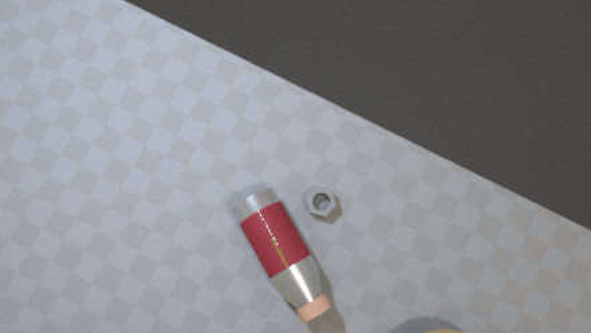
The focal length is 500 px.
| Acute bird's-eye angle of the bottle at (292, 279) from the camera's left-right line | 60 deg |
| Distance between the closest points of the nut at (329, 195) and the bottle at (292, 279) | 20 millimetres |
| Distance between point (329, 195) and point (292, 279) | 89 millimetres |
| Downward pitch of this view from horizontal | 78 deg |
